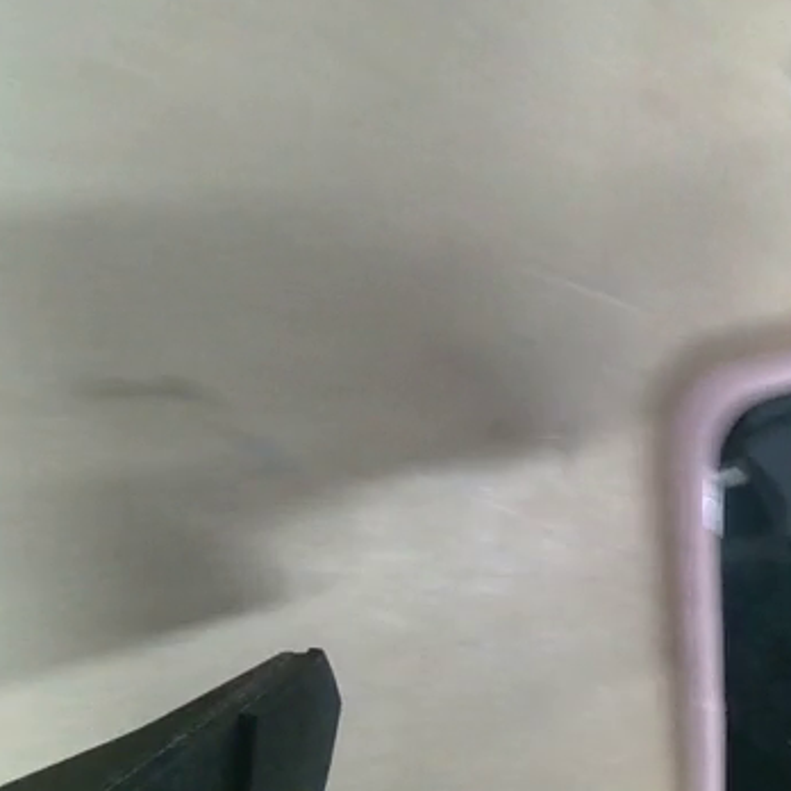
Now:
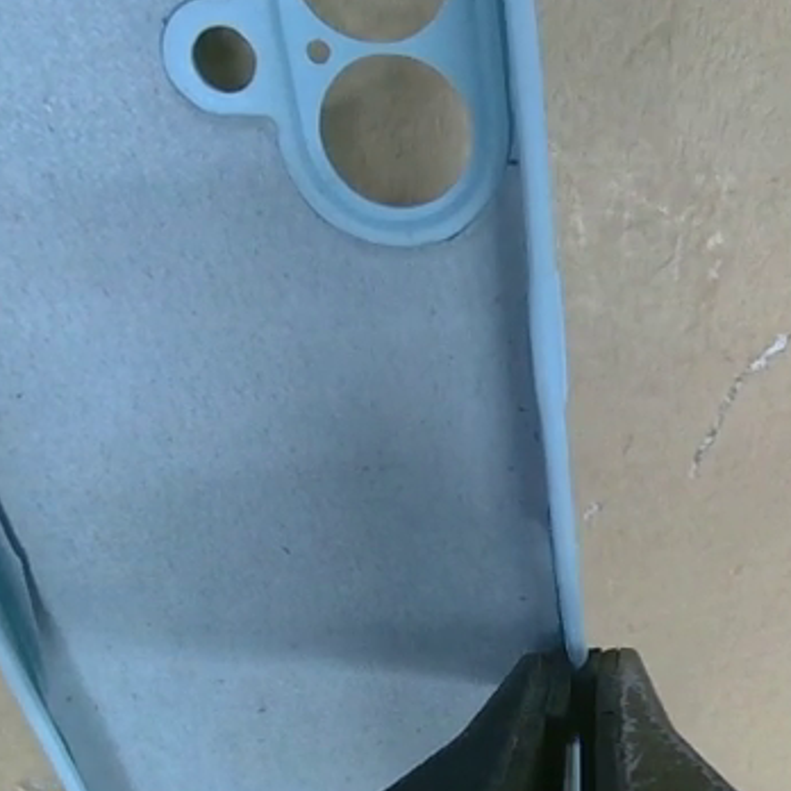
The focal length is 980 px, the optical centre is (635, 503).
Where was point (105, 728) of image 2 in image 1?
out of view
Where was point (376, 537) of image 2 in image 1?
out of view
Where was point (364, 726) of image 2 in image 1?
out of view
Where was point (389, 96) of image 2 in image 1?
out of view
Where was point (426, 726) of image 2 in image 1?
out of view
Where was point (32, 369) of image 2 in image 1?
out of view
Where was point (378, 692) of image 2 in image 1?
out of view
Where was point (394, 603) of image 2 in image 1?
out of view
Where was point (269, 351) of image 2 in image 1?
out of view
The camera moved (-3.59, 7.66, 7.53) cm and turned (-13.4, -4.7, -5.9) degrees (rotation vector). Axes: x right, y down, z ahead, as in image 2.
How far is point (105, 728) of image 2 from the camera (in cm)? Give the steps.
Match in image 1: out of view, so can't triangulate
Depth: about 15.6 cm
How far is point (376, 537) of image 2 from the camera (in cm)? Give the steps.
Match in image 1: out of view, so can't triangulate
Depth: about 15.2 cm
